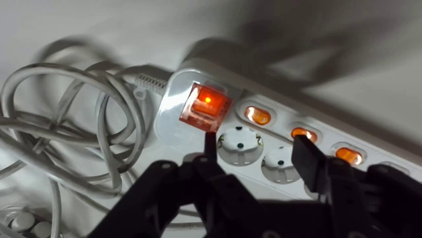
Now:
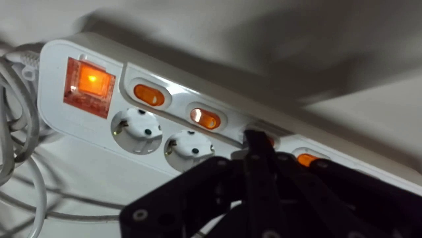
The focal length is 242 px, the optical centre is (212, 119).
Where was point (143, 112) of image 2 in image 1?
[240, 128]
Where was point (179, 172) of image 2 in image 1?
[271, 181]
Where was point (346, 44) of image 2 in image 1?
out of view
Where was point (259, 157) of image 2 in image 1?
on the gripper
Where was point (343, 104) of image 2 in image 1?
[413, 124]
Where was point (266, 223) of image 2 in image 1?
on the gripper
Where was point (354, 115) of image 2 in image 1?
out of view
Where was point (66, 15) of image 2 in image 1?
[177, 43]
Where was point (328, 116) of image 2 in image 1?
[399, 134]
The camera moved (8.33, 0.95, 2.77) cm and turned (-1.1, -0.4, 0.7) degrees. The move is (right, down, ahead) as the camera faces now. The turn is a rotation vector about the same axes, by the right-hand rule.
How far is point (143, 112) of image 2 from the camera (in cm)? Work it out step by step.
In image 1: (240, 128)
Lens distortion: small
Without the rotation = (240, 128) rotated by (1.1, 0.4, -0.7) degrees = (242, 123)
Shift in x = 242 − 143 = 99 px
Pixels from centre = 242 − 212 = 30 px
Depth = (focal length × move right − pixels from centre × move ahead) / shift = (242 × 8.33 − 30 × 2.77) / 99 = (2015.86 − 83.1) / 99 = 1932.76 / 99 = 19.5 cm
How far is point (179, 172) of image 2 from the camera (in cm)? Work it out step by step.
In image 1: (271, 181)
Lens distortion: small
Without the rotation = (271, 181) rotated by (1.1, 0.4, -0.7) degrees = (273, 175)
Shift in x = 273 − 179 = 94 px
Pixels from centre = 273 − 212 = 61 px
Depth = (focal length × move right − pixels from centre × move ahead) / shift = (242 × 8.33 − 61 × 2.77) / 94 = (2015.86 − 168.97) / 94 = 1846.89 / 94 = 19.6 cm
